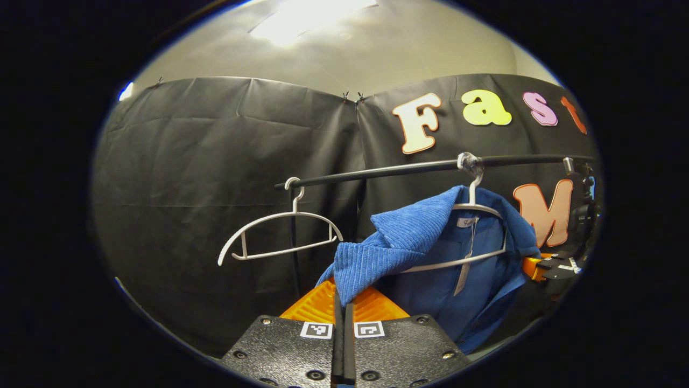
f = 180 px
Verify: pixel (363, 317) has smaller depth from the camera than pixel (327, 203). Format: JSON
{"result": true}

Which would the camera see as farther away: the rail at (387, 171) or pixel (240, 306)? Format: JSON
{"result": "pixel (240, 306)"}

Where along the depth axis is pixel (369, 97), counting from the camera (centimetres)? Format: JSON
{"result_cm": 91.9}

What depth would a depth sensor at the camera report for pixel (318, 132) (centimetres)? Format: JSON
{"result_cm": 75.3}

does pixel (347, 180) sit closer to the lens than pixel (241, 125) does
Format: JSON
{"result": true}

